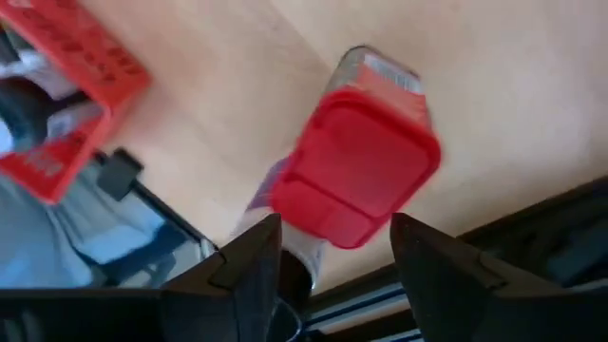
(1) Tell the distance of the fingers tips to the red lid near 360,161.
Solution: 24 mm.
